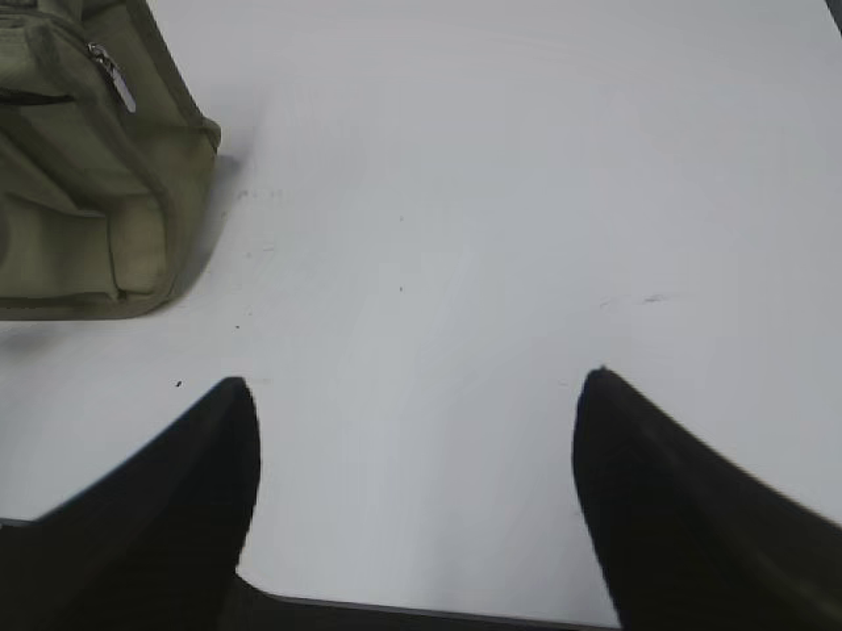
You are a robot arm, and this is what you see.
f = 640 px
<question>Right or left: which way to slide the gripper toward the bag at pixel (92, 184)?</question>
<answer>left</answer>
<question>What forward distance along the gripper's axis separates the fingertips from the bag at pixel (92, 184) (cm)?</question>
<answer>26.8 cm</answer>
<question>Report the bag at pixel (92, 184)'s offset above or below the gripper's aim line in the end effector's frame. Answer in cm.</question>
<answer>2.5 cm down</answer>
